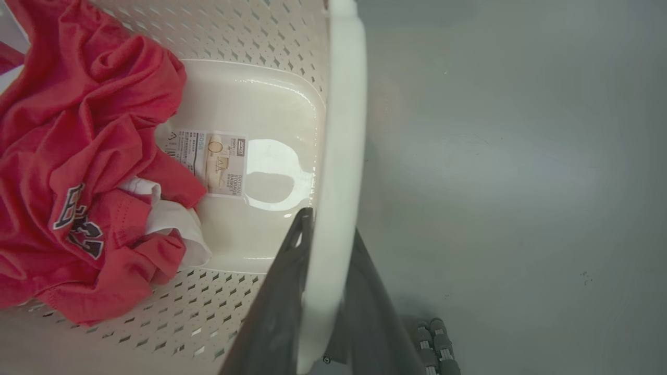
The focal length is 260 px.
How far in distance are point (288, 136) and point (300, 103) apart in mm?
29

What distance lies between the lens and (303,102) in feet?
0.708

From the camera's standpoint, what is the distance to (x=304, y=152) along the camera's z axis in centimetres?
21.8

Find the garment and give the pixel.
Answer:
[78, 156]

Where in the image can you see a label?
(214,161)

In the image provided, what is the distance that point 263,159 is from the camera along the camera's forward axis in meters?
0.224

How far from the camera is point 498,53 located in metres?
0.296

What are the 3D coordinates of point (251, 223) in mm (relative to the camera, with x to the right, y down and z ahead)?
(-73, 14, 226)

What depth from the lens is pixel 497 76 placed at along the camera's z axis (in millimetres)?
300

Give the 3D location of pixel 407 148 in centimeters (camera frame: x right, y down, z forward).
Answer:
(10.5, -8.5, 36.9)

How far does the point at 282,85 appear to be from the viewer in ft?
0.694

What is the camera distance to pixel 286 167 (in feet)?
0.727

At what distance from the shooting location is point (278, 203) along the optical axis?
227 millimetres
